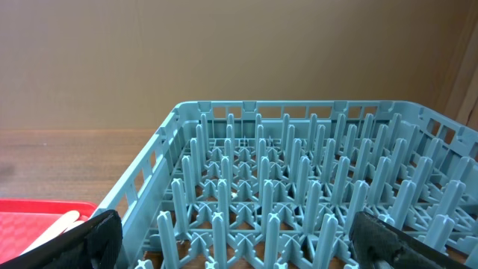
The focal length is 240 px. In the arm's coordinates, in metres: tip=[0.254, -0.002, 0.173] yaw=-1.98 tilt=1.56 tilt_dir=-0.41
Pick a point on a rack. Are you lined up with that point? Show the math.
Rack: pixel (299, 179)
Spot straight below the gripper: below the picture
Gap right in the picture ~ 0.087 m
Gap up in the picture ~ 0.219 m
Picture right, in the arm's axes = (cos(yaw), sin(yaw)) = (cos(-1.98), sin(-1.98)) = (-0.398, -0.917)
Picture up, in the arm's axes = (-sin(yaw), cos(yaw)) = (0.917, -0.398)
Move = gap right * picture right + gap up * picture up = 0.087 * (-0.398, -0.917) + 0.219 * (0.917, -0.398) = (0.166, -0.167) m
New position = tip + move = (0.254, -0.002) + (0.166, -0.167) = (0.420, -0.169) m
Length of the move = sqrt(0.166**2 + (-0.167)**2) = 0.235 m
Lined up (within 0.02 m)? 0.235 >= 0.02, so no
